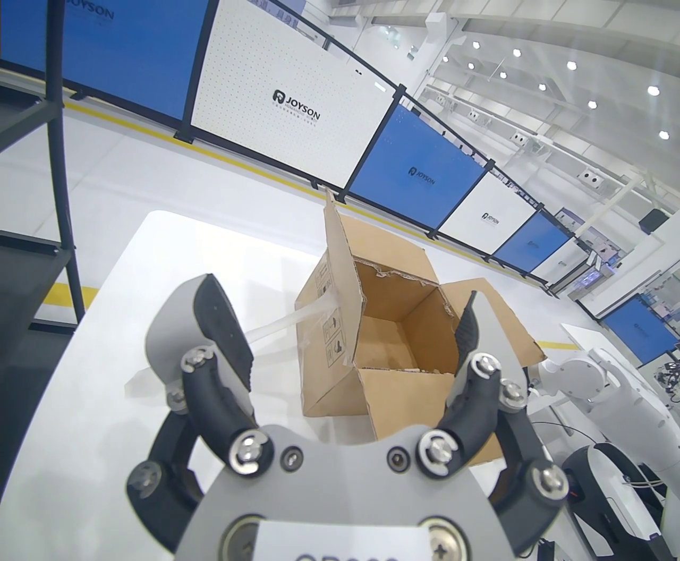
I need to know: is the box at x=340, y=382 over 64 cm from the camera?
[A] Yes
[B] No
[B] No
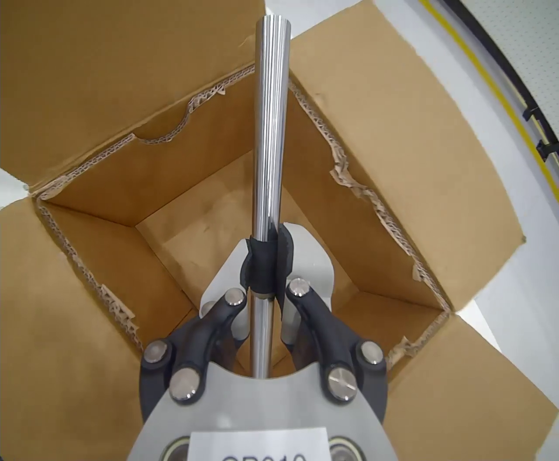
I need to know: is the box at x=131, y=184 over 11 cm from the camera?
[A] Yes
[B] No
[A] Yes
